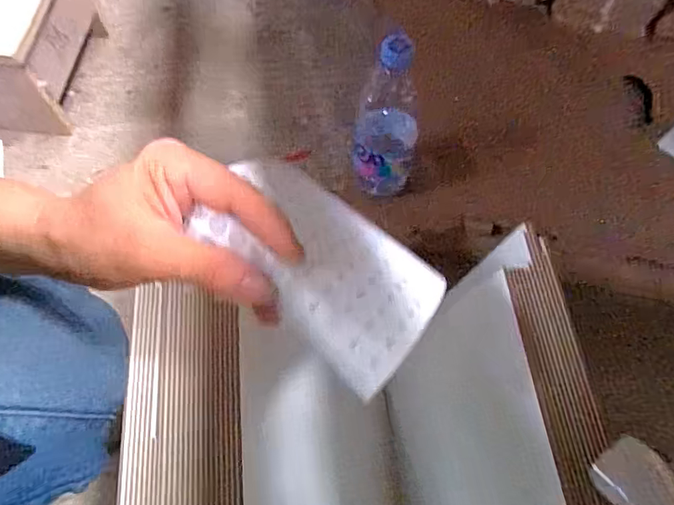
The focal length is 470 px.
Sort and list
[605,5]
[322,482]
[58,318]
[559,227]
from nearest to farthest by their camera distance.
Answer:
[58,318] → [322,482] → [559,227] → [605,5]

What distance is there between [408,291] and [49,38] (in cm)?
74.3

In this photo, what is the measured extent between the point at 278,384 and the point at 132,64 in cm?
70.1

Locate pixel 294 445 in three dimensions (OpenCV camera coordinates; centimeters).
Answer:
(-3.4, 15.3, 36.6)

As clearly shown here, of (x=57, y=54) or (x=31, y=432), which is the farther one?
(x=57, y=54)

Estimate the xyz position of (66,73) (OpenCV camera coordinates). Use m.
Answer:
(-0.438, -0.289, 0.741)

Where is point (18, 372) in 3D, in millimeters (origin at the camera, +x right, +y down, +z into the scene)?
(-177, 67, 249)

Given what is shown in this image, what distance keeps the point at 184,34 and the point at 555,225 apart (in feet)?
2.358

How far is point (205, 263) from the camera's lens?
20.7cm

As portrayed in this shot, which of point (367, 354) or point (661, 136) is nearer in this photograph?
point (367, 354)

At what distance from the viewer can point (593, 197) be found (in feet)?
2.041

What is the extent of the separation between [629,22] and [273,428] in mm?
748

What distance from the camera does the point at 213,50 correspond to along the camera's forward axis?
2.984 ft

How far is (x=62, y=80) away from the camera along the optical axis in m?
0.742

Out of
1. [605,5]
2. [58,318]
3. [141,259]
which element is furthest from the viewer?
[605,5]

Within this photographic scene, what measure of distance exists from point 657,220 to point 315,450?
51.9 cm

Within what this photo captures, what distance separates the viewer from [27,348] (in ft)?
0.835

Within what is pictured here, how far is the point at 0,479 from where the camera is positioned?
0.837 ft

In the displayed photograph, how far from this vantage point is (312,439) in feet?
1.210

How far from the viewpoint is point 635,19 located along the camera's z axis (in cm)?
70.7

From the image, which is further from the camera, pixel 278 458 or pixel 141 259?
pixel 278 458

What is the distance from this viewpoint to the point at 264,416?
37.0 centimetres

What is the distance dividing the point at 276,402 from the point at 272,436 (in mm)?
26
